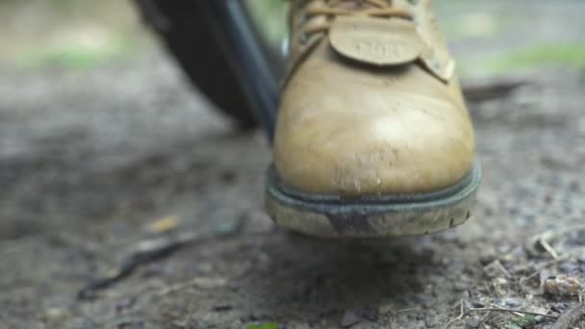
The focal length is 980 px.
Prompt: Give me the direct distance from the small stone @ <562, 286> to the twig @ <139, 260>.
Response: about 29cm

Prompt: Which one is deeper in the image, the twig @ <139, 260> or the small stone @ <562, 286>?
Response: the twig

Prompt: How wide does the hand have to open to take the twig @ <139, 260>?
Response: about 1cm

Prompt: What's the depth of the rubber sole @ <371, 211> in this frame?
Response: about 49cm

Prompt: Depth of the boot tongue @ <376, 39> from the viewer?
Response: about 55cm

